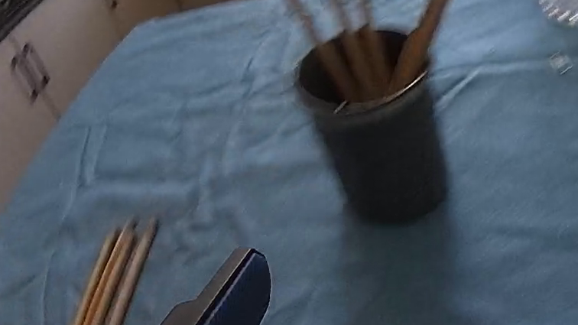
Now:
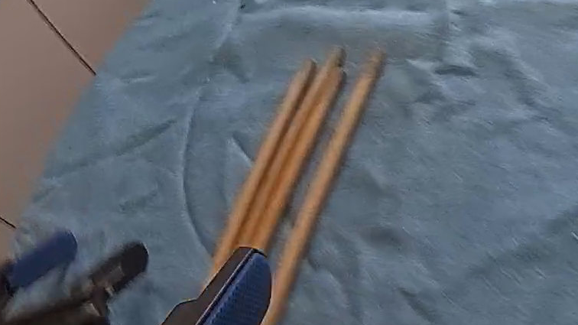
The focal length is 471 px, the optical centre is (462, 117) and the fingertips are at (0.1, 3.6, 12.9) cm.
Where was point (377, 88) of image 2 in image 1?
[153, 244]
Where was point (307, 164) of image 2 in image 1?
[111, 301]
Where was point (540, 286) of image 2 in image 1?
out of view
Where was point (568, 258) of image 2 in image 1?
out of view
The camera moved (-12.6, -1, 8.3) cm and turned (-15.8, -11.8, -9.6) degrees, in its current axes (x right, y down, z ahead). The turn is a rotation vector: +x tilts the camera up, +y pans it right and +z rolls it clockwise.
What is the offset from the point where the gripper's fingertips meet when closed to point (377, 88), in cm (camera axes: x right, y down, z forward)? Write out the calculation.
Match in image 1: (153, 244)
Lens distortion: too large to triangulate
Estimated depth ~ 25.9 cm
Right of the camera ~ -4.8 cm
Down from the camera ~ -1.7 cm
Offset = (right, down, depth) - fingertips = (-4.8, -1.7, 25.9) - (0.1, 3.6, 12.9) = (-4.9, -5.3, 13.0) cm
Is that point where the fingertips would close? no
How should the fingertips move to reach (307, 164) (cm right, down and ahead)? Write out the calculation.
Match in image 1: (111, 301)
Lens distortion: too large to triangulate
Estimated depth ~ 23.7 cm
Right of the camera ~ -8.1 cm
Down from the camera ~ 2.5 cm
Offset = (right, down, depth) - fingertips = (-8.1, 2.5, 23.7) - (0.1, 3.6, 12.9) = (-8.2, -1.1, 10.8) cm
Is that point where the fingertips would close? no
